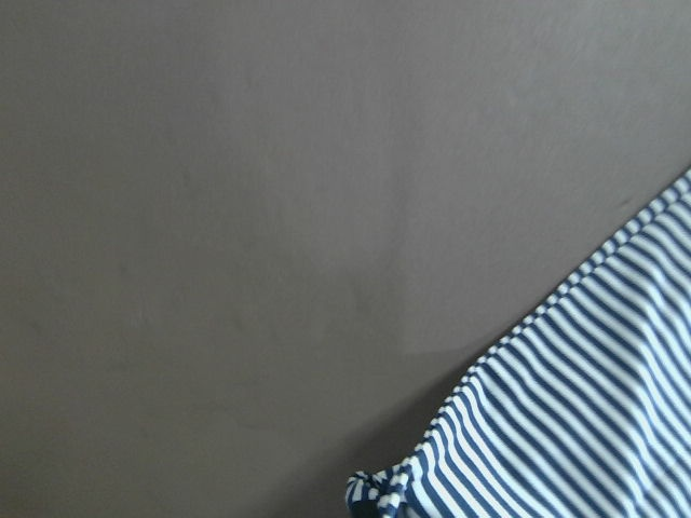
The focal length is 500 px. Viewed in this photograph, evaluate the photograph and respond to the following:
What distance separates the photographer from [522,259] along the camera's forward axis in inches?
7.59

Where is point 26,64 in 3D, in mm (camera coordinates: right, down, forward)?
(-109, -67, 170)

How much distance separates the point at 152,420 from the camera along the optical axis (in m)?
0.179

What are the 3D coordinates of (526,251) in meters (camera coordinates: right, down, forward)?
(0.069, -0.004, 0.193)

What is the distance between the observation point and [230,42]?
177 mm

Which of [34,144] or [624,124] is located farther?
[624,124]

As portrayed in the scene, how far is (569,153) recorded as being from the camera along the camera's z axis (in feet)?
0.635

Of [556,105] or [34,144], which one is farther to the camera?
[556,105]

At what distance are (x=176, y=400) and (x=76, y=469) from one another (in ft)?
0.138

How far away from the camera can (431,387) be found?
0.624 ft

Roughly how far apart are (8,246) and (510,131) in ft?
0.605

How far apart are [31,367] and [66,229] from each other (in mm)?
50

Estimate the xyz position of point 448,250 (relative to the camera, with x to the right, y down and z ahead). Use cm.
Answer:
(3.9, -0.4, 18.9)

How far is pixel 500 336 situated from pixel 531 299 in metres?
0.019

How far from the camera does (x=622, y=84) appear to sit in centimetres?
19.5

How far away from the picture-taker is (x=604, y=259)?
195 millimetres

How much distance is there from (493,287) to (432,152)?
0.056 meters

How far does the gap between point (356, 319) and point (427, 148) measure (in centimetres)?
6.9

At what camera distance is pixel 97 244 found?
0.573 feet

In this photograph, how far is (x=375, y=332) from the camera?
18.7 centimetres
